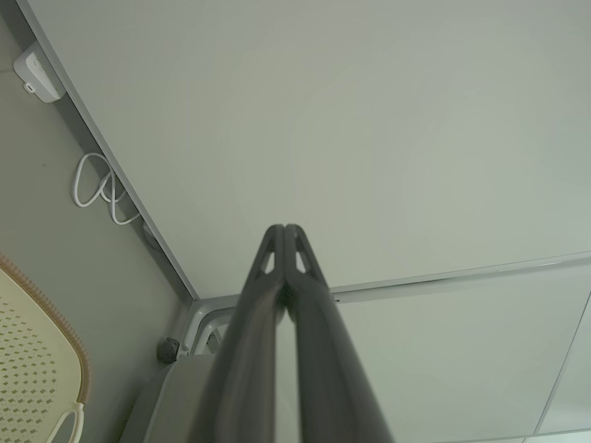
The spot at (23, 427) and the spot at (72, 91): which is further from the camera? Probably the spot at (72, 91).
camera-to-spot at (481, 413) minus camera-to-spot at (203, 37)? 82.6 cm.
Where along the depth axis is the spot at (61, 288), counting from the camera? The depth is 57.8 cm.
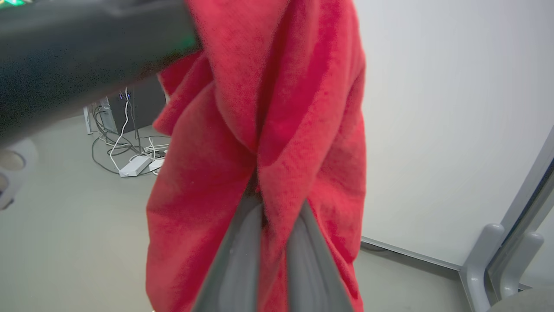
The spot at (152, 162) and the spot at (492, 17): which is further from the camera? Probably the spot at (152, 162).
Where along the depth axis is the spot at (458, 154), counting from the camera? The depth is 47.1 cm.
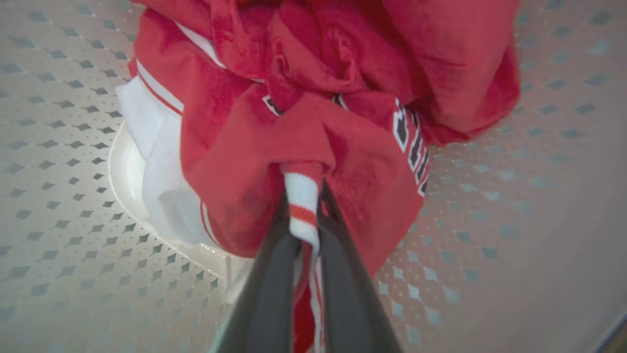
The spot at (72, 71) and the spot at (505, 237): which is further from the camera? Probably the spot at (72, 71).
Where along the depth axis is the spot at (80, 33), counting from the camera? The depth is 12.2 cm.
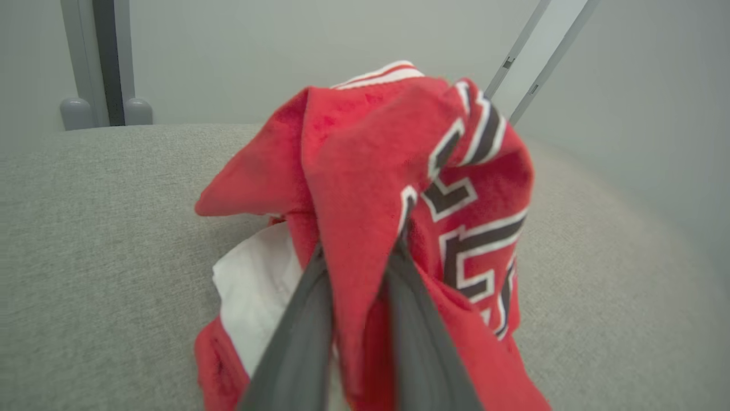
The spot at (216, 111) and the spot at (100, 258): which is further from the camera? Probably the spot at (216, 111).
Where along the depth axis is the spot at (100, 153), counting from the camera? The depth is 19.3 cm.
